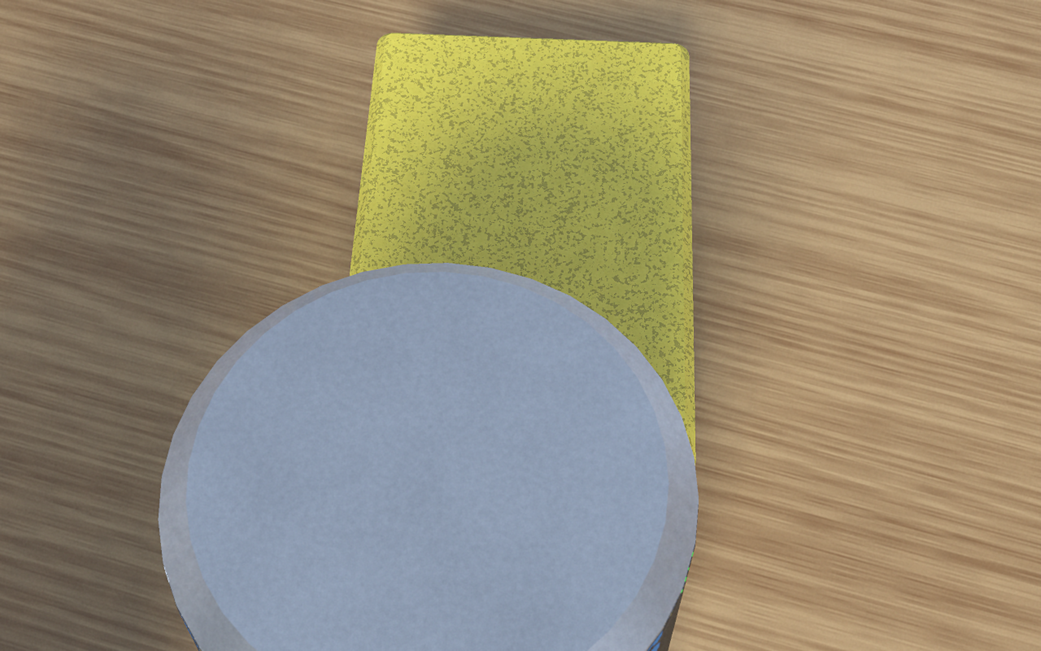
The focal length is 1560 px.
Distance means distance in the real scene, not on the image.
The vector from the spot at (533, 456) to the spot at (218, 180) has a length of 7.6 inches.
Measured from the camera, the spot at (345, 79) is 14.8 inches away.
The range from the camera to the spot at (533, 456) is 7.4 inches.
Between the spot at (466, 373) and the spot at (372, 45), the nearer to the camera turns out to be the spot at (466, 373).
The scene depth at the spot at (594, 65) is 13.0 inches.
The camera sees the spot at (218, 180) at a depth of 14.2 inches.
